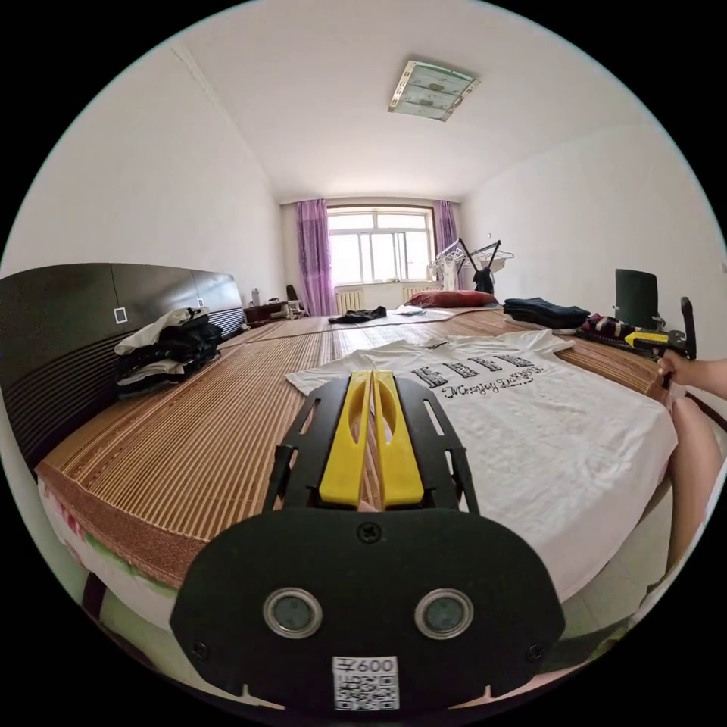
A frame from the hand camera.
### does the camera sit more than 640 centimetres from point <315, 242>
No

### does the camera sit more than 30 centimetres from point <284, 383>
Yes

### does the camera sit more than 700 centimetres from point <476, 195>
No

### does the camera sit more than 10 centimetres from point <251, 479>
Yes

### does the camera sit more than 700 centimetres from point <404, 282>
No

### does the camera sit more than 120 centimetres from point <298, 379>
No

